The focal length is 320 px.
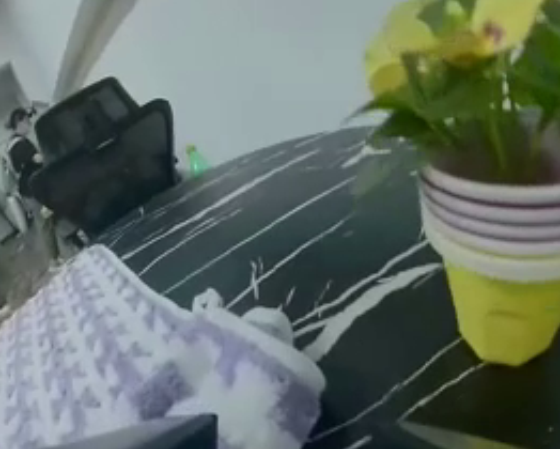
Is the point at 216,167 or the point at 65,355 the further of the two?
the point at 216,167

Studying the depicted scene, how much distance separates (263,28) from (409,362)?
2.974 feet

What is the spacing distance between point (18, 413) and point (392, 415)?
1.065 feet

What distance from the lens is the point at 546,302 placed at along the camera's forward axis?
103mm

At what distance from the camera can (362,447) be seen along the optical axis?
131 mm

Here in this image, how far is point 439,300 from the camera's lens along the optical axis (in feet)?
0.619

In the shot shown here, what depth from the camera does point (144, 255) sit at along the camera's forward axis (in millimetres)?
395

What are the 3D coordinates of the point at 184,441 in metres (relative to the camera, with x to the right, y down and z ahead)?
(-0.025, 0.055, 0.070)

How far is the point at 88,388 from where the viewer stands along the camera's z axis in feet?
0.728

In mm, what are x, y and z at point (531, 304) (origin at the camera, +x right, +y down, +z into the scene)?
(100, 30, 106)

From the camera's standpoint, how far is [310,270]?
0.257 m

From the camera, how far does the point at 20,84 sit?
9.975 feet

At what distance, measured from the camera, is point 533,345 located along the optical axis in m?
0.121

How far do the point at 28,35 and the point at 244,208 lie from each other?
122.12 inches

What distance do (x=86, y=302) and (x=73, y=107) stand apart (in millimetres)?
718

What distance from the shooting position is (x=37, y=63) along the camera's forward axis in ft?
7.711

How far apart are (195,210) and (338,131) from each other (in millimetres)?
255

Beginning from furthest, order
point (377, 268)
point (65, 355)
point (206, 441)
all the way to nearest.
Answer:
point (65, 355), point (377, 268), point (206, 441)

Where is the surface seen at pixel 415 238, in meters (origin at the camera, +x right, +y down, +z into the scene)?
(0.108, 0.010, 0.244)

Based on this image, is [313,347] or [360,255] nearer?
[313,347]

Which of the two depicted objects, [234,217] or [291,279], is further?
[234,217]

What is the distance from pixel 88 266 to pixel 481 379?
471 mm

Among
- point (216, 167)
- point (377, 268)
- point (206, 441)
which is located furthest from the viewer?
point (216, 167)
